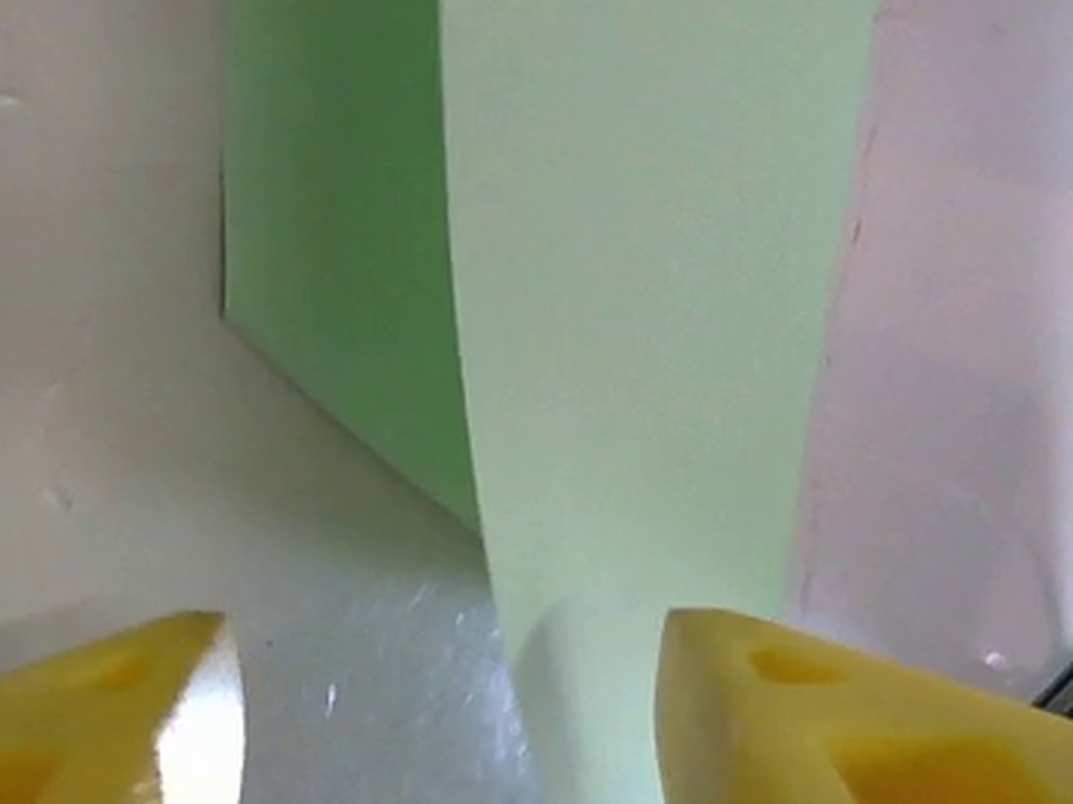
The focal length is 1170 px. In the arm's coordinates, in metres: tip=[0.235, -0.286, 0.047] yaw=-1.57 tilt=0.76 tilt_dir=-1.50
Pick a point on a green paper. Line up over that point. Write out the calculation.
Green paper: at (291, 268)
Spot straight below the gripper: (228, 503)
Error right in the picture ≈ 0.008 m
Error up in the picture ≈ 0.023 m
Picture right, in the arm's axes = (cos(yaw), sin(yaw)) = (cos(-1.57), sin(-1.57)) = (0.001, -1.000)
Picture up, in the arm's axes = (-sin(yaw), cos(yaw)) = (1.000, 0.001)
Move = error right × picture right + error up × picture up = 0.008 × (0.001, -1.000) + 0.023 × (1.000, 0.001) = (0.023, -0.008) m
Goal = tip + move = (0.235, -0.286) + (0.023, -0.008) = (0.258, -0.294) m
Distance to move = √(0.023² + (-0.008)²) = 0.024 m
Lined up before moving (within 0.02 m)? 0.024 ≥ 0.02, so no
